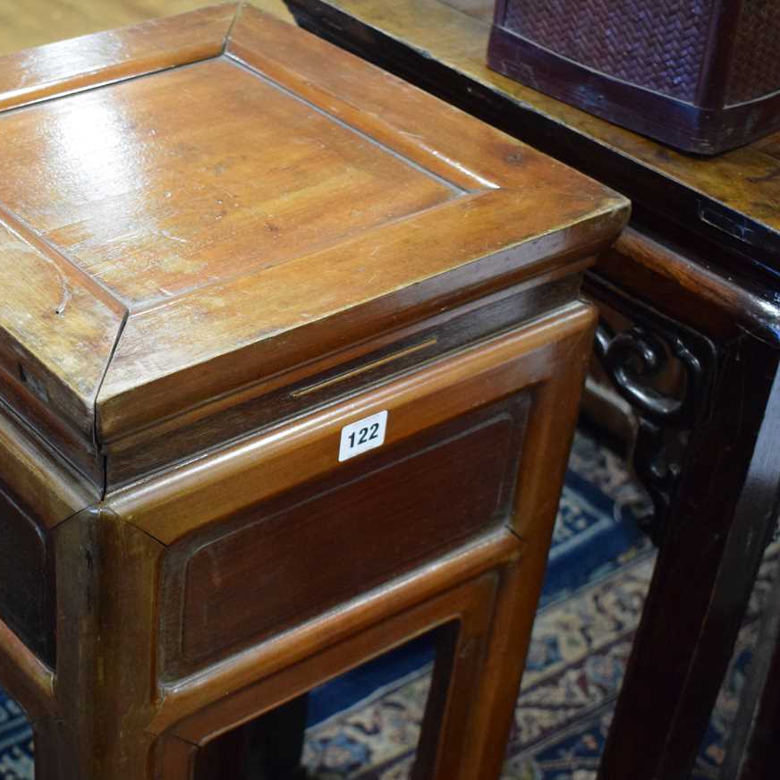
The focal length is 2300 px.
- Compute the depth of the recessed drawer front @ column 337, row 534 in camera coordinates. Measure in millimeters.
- The camera is 1265 mm from the recessed drawer front @ column 337, row 534.
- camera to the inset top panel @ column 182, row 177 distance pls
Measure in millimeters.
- Roughly 1290 mm from the viewpoint.
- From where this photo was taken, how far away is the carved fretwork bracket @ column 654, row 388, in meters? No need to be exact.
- It's roughly 1.53 m from the lens.
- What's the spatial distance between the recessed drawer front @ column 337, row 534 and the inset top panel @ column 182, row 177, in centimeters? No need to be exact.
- My estimate is 22 cm.
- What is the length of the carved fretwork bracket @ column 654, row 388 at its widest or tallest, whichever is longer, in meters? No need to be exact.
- Somewhere around 0.15 m.
